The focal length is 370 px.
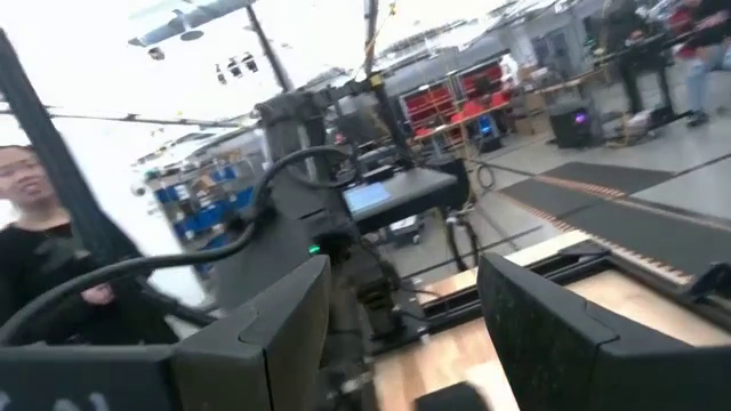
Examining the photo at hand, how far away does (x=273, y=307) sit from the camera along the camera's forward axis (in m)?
0.071

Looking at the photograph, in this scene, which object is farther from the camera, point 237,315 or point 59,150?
point 59,150

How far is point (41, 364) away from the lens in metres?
0.035

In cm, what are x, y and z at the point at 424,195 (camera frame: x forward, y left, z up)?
(99.7, -14.8, 3.1)

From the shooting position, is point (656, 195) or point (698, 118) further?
point (698, 118)

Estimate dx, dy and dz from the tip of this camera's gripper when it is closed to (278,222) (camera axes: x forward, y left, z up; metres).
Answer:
(0.138, 0.072, 0.009)

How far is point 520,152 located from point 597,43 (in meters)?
1.512

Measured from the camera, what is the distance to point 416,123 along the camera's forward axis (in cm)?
469.0

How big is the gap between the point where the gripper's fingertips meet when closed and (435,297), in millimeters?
593

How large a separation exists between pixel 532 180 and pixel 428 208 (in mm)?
3580

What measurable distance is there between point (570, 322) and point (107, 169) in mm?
4231

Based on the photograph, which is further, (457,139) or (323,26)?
(457,139)

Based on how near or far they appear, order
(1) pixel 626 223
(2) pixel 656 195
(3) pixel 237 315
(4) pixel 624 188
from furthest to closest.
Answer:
(4) pixel 624 188
(2) pixel 656 195
(1) pixel 626 223
(3) pixel 237 315

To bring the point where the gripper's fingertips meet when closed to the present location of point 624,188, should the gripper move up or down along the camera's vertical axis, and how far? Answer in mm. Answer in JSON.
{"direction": "up", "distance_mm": 168}

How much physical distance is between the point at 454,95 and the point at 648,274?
4.432m

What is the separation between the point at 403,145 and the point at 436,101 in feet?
11.256

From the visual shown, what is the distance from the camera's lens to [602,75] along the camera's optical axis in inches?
163.30

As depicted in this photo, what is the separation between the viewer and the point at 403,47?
4512 mm

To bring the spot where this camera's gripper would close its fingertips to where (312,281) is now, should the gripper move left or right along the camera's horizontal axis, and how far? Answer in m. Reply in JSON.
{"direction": "left", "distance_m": 0.024}

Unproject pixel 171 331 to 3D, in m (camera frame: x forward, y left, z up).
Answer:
(0.615, 0.332, -0.209)

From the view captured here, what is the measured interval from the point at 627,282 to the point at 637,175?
327.1 centimetres

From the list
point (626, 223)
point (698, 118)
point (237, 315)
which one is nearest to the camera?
point (237, 315)

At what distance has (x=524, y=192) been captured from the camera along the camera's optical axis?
3871 mm

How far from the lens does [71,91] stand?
10.080 ft

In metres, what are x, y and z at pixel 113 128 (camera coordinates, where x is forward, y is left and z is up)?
(3.562, 2.497, 0.768)

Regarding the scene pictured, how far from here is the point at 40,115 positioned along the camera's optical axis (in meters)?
0.525

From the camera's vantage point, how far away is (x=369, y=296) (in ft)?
1.940
